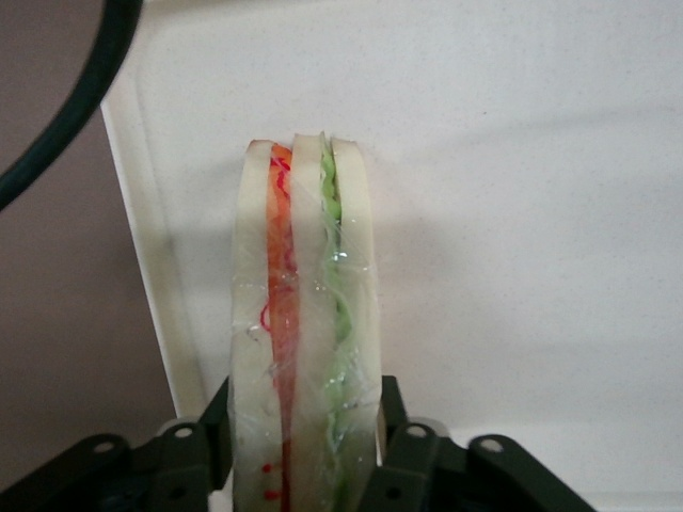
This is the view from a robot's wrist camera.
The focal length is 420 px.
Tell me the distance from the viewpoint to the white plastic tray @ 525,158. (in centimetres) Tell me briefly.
The camera is separated from the white plastic tray @ 525,158 by 17.0 cm.
